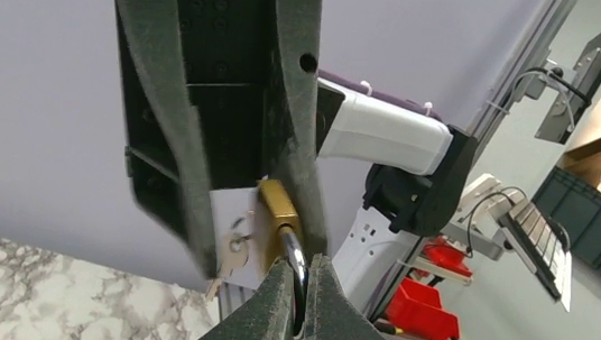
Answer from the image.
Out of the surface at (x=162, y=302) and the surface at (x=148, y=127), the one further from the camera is the surface at (x=162, y=302).
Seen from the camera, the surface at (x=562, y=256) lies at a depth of eighty-seven centimetres.
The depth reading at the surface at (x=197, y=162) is seventeen centimetres.
